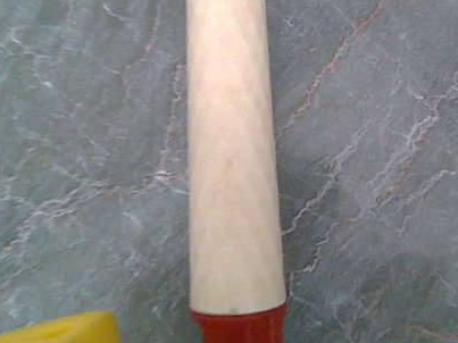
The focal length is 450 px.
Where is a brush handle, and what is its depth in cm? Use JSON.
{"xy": [238, 275], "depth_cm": 10.1}
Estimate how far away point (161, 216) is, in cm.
12.3
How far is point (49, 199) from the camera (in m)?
0.12
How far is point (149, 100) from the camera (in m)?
0.13
